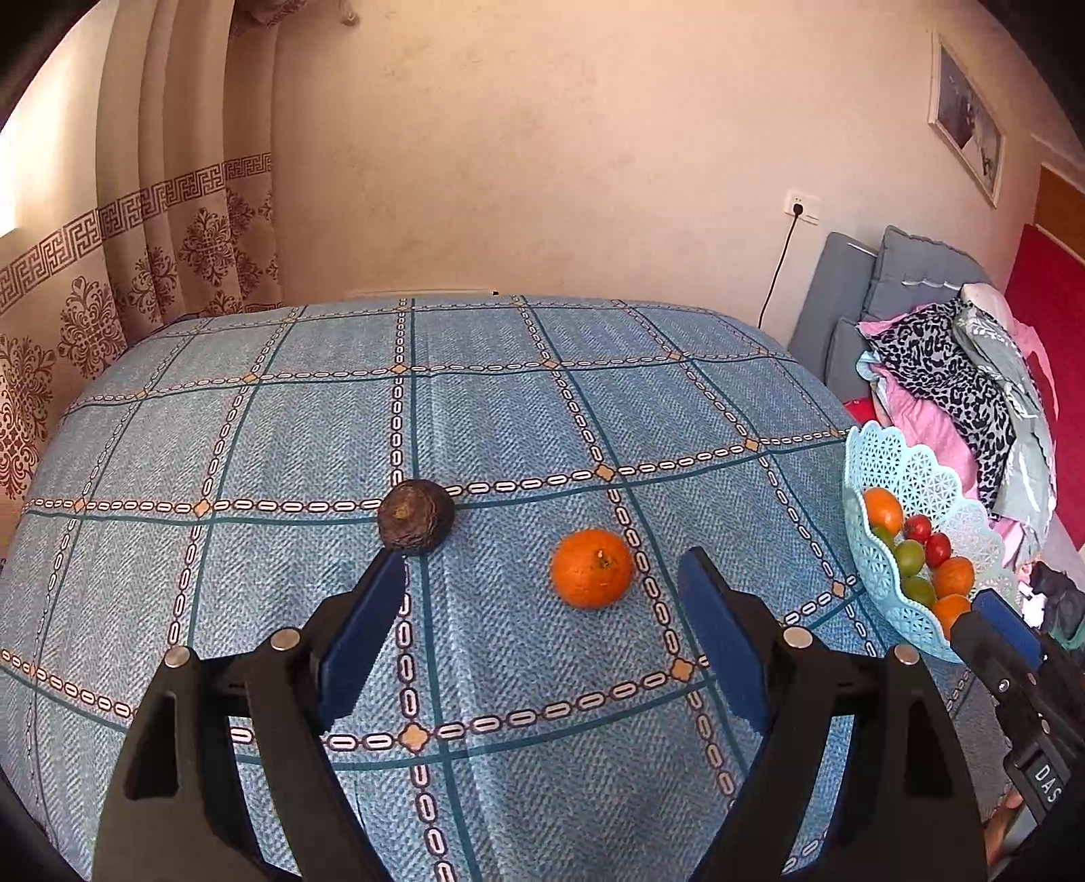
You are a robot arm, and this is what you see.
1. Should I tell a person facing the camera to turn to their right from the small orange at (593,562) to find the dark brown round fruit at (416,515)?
yes
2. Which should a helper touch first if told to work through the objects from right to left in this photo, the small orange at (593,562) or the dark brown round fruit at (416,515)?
the small orange
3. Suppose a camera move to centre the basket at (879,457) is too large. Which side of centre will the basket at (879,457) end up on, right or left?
left
